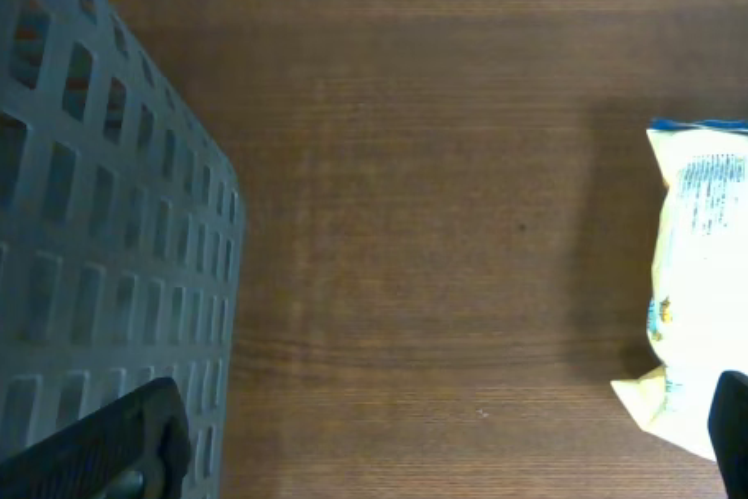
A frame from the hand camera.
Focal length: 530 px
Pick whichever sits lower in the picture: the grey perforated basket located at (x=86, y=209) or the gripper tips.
The gripper tips are lower in the picture.
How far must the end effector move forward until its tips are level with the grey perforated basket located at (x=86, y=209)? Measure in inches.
About 4 inches, forward only.
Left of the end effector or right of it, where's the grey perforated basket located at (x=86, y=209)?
Left, judging by the image.
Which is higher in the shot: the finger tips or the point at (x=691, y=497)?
In the shot, the finger tips appear higher than the point at (x=691, y=497).
